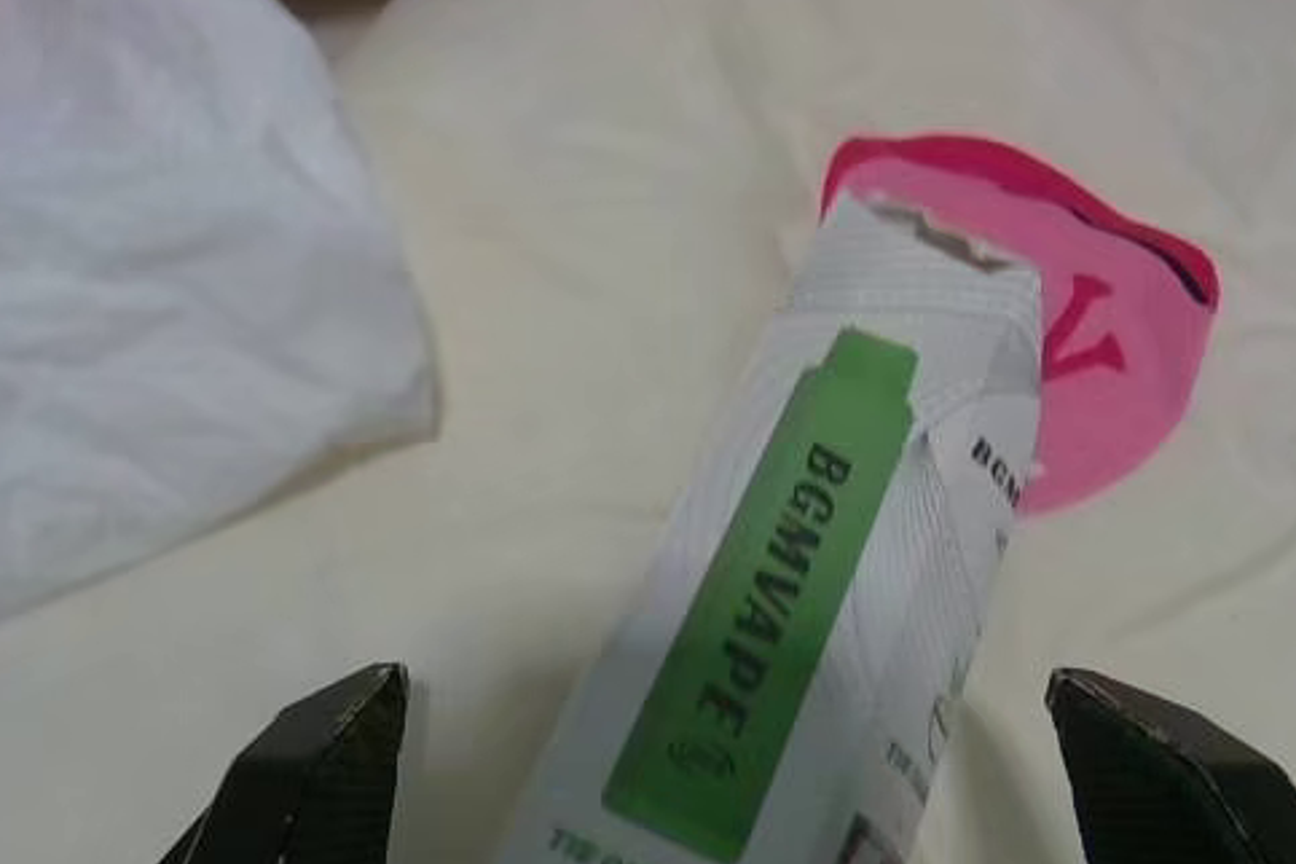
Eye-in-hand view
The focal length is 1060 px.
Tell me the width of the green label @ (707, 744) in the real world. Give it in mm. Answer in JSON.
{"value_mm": 15}
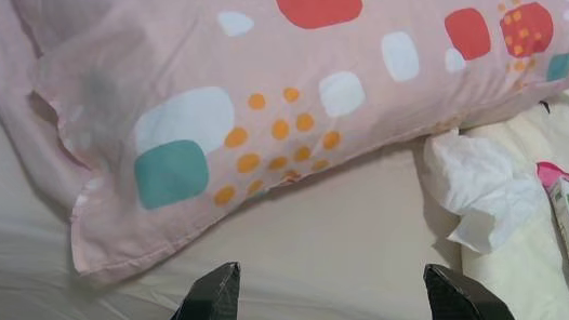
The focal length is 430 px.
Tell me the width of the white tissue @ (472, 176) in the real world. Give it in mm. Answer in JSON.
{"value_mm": 122}
